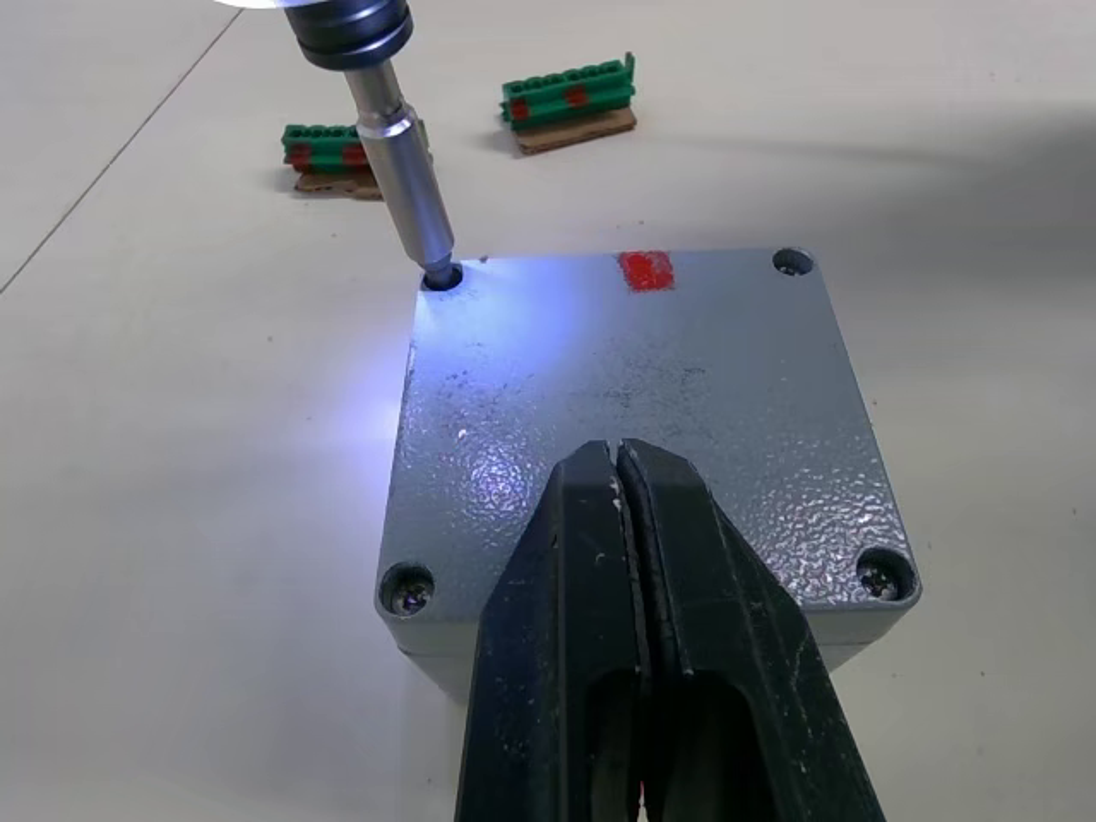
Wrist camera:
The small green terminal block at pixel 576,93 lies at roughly 223 mm from the camera.
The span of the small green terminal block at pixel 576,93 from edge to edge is 15 mm.
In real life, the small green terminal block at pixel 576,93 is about 45 mm long.
